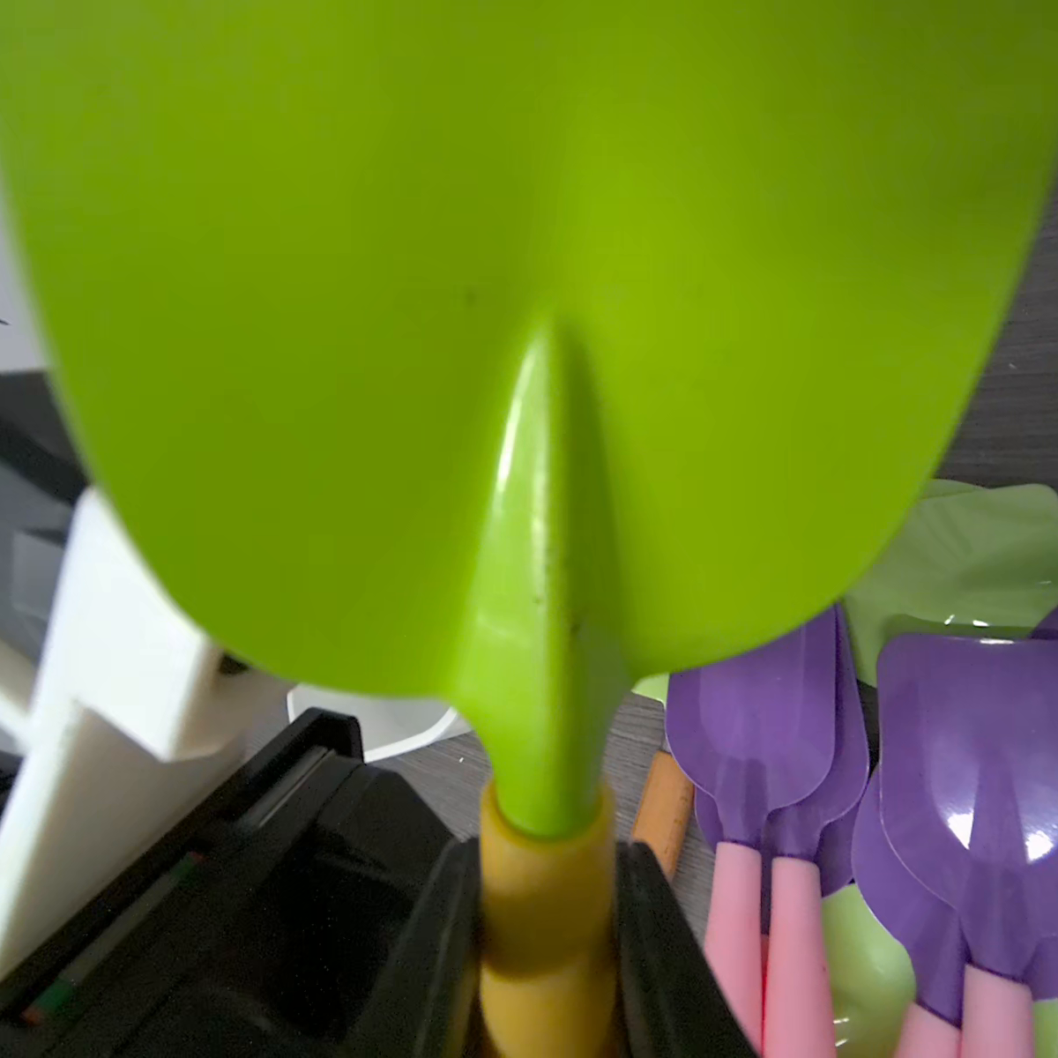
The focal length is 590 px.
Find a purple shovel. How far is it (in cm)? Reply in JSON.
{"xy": [1005, 758], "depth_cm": 19.9}
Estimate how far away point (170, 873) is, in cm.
10.8
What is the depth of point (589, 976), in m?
0.069
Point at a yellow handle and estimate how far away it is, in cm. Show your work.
Pixel: (529, 972)
Edges: (480, 922), (612, 920)
Size in pixels = sqrt((612 - 480)^2 + (922 - 920)^2) = 132 px
Actual size: about 1.6 cm
Depth = focal length * actual size / size in pixels = 590 * 1.6 / 132 = 7.2 cm
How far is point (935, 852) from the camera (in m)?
0.207
